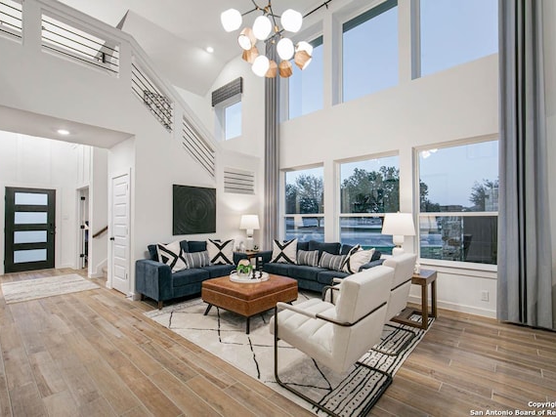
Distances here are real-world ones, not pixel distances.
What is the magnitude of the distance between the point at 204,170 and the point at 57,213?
14.7 ft

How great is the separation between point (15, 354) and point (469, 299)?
5134 mm

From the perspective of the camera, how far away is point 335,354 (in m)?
1.84

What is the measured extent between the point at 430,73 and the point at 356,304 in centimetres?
393

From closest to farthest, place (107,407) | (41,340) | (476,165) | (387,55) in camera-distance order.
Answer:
1. (107,407)
2. (41,340)
3. (476,165)
4. (387,55)

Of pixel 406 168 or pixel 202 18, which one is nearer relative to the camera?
pixel 406 168

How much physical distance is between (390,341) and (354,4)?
5.46 meters

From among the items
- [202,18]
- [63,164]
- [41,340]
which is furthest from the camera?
[63,164]

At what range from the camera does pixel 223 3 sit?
5275 millimetres

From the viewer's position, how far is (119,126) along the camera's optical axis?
410cm

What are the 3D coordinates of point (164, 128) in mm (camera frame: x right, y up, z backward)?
(-1951, 1375, -4734)

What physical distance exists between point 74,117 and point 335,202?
4.25 metres

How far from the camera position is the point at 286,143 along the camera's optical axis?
5.96 metres

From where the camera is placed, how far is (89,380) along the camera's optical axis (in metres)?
2.17

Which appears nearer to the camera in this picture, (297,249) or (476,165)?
(476,165)

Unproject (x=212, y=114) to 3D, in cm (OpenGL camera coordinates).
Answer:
(-190, 271, -801)

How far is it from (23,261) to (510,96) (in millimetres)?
9526

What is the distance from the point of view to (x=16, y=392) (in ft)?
6.63

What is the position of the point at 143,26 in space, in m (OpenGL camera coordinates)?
(-2.88, 3.88, -5.87)

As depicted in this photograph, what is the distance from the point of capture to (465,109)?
3801mm

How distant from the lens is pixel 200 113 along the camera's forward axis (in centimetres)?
806

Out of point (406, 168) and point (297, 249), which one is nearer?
point (406, 168)

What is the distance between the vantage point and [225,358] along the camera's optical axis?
2519 millimetres
